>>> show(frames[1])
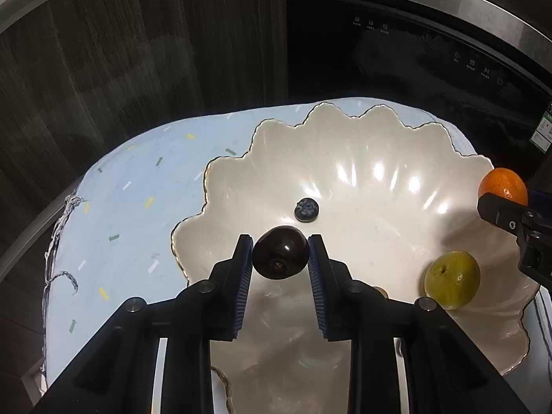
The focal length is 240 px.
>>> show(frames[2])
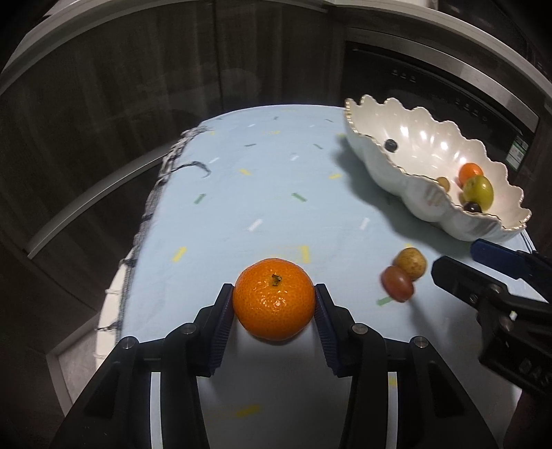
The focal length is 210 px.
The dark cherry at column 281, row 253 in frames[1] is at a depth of 10.4 cm.
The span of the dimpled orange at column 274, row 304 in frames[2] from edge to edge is 4.3 cm.
